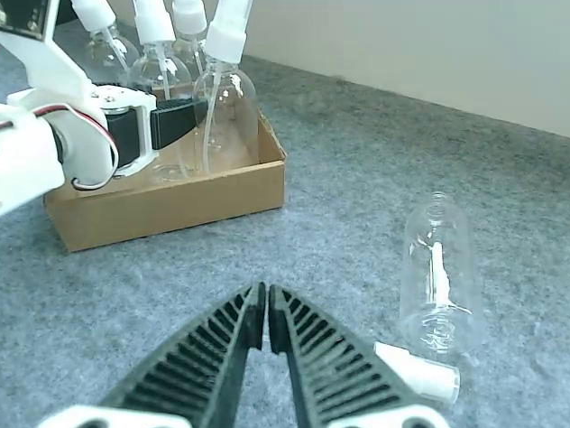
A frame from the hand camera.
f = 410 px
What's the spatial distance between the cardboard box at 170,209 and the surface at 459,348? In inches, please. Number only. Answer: 7.6
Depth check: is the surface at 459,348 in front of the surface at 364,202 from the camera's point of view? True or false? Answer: true
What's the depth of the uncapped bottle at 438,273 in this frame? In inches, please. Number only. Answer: 9.3
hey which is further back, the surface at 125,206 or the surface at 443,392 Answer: surface at 125,206
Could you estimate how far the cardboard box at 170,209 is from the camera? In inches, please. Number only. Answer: 10.7
